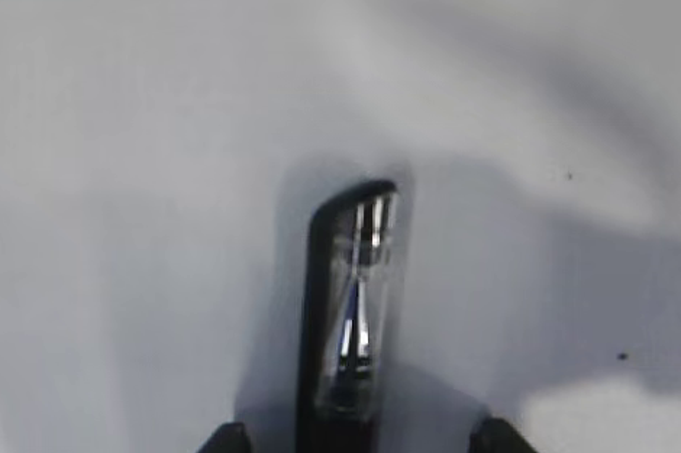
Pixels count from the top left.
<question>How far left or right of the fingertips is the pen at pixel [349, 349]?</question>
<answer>0.1 cm to the left.</answer>
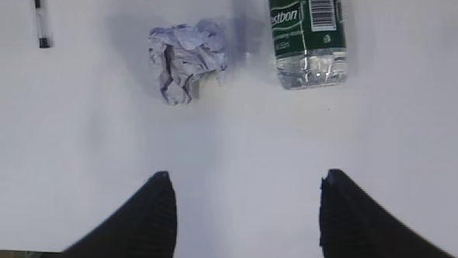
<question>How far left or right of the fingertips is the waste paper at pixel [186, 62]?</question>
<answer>4.4 cm to the left.</answer>
